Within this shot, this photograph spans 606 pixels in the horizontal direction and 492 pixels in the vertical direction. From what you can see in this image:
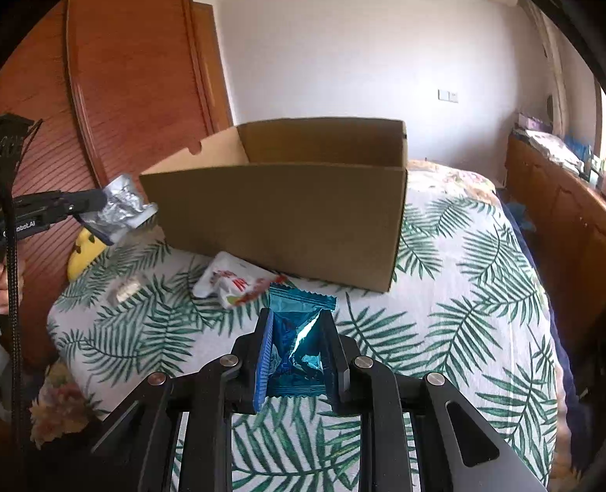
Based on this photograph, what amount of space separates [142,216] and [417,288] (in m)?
0.292

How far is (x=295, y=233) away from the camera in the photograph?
211 mm

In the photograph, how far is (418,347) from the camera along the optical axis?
0.169m

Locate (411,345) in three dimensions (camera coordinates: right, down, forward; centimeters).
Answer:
(9.1, 8.2, 17.1)

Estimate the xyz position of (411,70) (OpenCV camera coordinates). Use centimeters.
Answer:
(85.5, -136.3, 134.1)

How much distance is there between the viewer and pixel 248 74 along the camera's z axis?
1.759 m

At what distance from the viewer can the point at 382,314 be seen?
0.201m

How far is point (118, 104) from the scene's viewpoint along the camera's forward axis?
0.612 metres

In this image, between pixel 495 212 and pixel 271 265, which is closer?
pixel 271 265

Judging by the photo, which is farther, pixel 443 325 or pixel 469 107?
pixel 469 107

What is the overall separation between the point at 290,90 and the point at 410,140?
1106mm

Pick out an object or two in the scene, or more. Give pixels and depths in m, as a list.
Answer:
- silver foil snack packet (120, 205): 0.180 m
- open cardboard box (285, 213): 0.200 m
- crumpled blue foil snack packet (301, 307): 0.114 m
- red-and-white packet (233, 282): 0.229 m

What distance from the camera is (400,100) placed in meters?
1.539

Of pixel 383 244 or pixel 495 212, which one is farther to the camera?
pixel 495 212

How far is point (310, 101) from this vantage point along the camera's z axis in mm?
1790

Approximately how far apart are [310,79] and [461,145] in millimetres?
1382

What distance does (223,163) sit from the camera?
1.273 feet

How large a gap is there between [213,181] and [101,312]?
236mm
